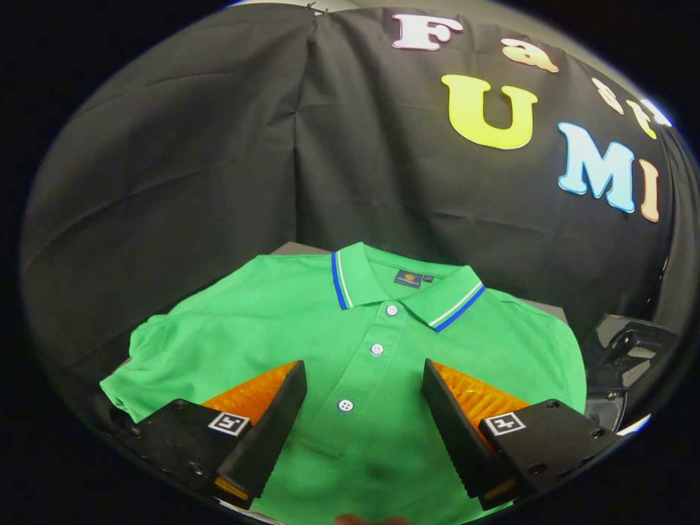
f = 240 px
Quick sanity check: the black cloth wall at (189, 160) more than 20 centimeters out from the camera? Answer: Yes.
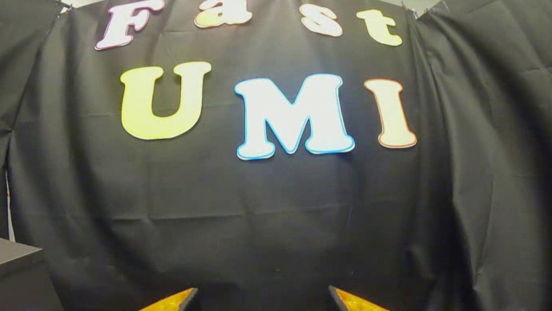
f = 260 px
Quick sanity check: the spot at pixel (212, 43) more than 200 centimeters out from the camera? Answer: No.
